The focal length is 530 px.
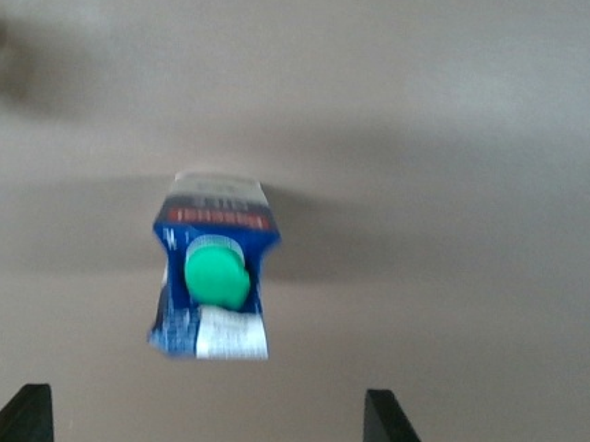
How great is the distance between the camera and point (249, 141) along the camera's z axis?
1.522 feet

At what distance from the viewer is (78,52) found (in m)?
0.426

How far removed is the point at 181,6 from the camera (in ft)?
1.414

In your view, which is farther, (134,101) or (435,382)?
(435,382)

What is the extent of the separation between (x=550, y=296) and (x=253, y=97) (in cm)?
34.5

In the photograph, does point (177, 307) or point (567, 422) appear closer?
point (177, 307)

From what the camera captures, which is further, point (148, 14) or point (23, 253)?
point (23, 253)

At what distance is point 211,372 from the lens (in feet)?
1.664

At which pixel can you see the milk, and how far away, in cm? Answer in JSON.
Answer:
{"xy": [215, 273], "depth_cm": 27.8}

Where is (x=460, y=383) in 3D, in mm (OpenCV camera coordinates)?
(164, 163, 547)

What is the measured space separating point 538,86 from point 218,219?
34.1 centimetres

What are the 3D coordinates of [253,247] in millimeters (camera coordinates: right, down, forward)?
(-23, 14, 291)

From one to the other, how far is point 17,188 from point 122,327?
15.9cm

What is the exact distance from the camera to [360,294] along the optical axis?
0.511 m

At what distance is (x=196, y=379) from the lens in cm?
50.7

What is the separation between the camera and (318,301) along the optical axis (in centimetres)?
50.6

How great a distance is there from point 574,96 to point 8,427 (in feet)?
1.702

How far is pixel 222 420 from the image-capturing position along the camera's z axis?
1.706ft
